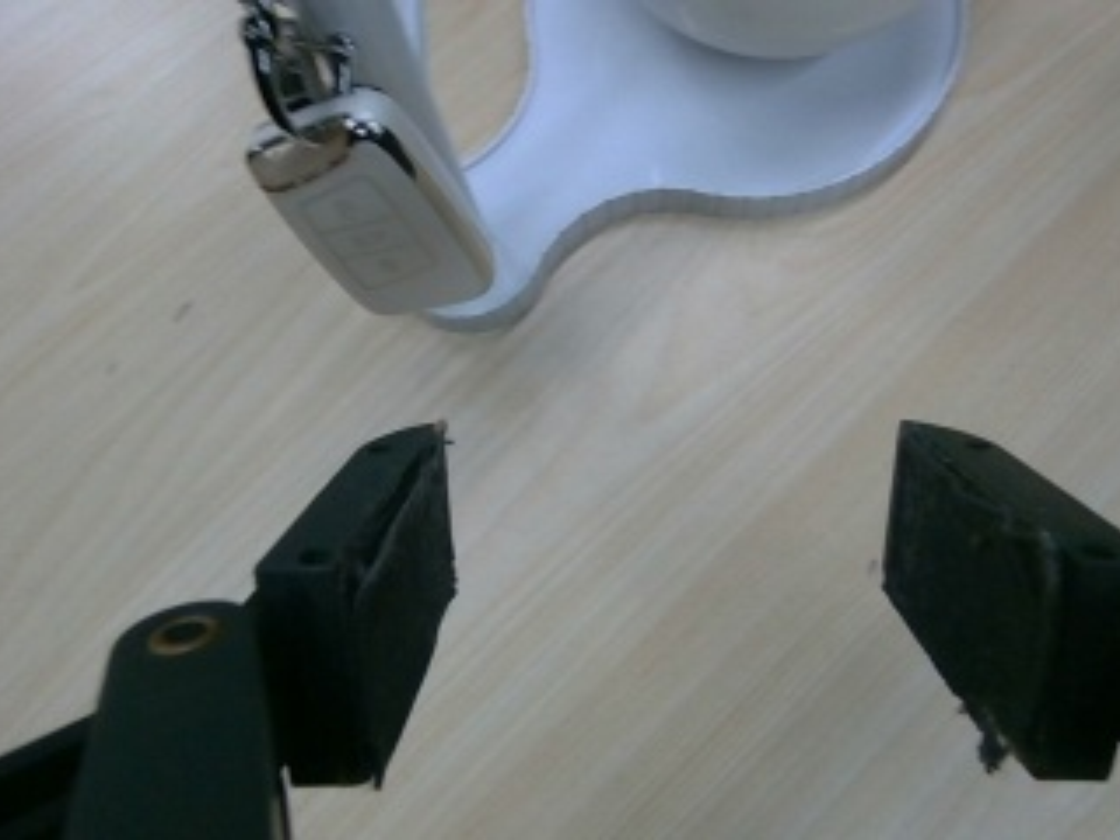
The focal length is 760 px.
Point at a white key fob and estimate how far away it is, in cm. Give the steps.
Position in the image: (362, 187)
Opposite edges: (317, 253), (440, 155)
Span in the image = √((440 − 317)² + (253 − 155)²) = 157 px
Actual span ≈ 4.0 cm
Distance from the camera = focal length × actual span ÷ span in the image = 760 × 4.0 ÷ 157 = 19.4 cm
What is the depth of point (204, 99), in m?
0.31
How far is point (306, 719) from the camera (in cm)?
7.1
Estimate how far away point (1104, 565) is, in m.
0.07
